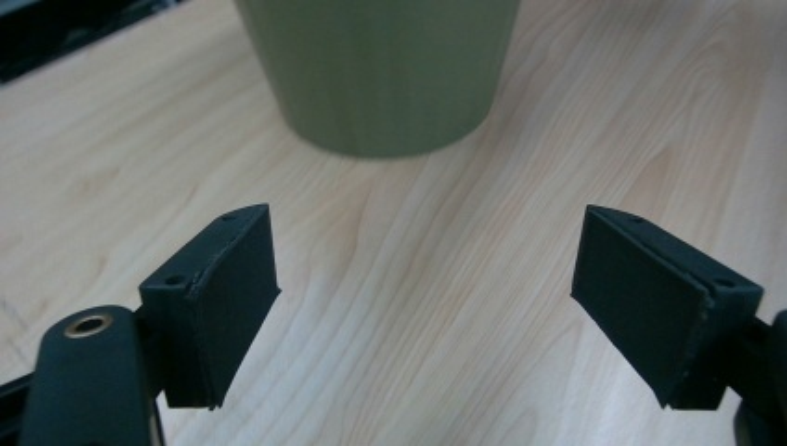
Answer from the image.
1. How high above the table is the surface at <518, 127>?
0.0 centimeters
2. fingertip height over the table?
8.8 centimeters
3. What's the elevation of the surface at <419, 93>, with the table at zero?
4.7 centimeters
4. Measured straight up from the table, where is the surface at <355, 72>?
6.3 centimeters
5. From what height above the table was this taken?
18.1 centimeters
